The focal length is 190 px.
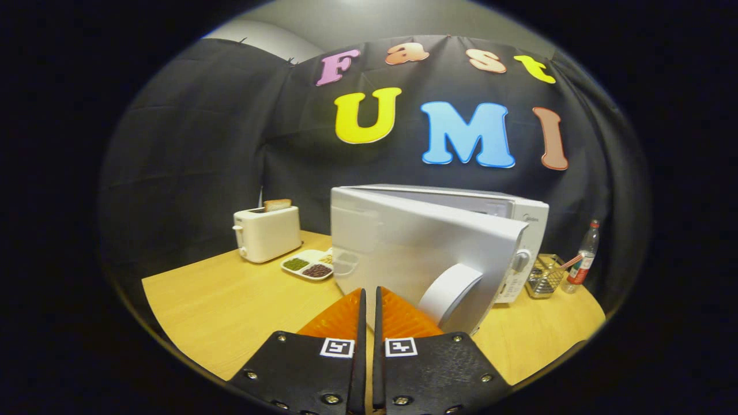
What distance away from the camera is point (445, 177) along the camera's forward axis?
596 millimetres

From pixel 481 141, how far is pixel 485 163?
3.56 inches

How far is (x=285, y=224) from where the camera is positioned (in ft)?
1.758

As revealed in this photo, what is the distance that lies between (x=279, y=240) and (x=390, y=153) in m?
0.513

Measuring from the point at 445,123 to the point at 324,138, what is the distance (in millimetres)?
505

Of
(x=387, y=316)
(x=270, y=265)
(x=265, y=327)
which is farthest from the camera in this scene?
(x=270, y=265)

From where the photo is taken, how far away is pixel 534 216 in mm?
222

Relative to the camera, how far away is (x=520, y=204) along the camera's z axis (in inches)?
9.09

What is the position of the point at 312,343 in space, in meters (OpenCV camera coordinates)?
(-0.028, 0.067, 0.063)

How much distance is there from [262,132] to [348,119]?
0.521 metres

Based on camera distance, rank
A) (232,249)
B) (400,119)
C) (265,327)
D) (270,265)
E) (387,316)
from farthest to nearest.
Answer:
(232,249), (400,119), (270,265), (265,327), (387,316)

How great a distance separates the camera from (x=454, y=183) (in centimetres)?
58.7

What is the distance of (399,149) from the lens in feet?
2.116

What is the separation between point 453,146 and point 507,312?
0.581 meters

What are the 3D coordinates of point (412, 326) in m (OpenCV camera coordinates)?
(0.022, 0.074, 0.089)

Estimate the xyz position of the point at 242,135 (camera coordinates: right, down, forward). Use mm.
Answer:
(-673, -467, 706)

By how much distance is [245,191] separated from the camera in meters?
0.804

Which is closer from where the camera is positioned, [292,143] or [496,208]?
[496,208]

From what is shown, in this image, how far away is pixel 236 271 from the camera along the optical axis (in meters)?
0.387

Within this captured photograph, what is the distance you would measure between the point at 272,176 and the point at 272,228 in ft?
1.704

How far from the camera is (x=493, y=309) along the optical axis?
0.912 ft

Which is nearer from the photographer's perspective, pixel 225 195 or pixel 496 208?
pixel 496 208

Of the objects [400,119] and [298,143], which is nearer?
[400,119]
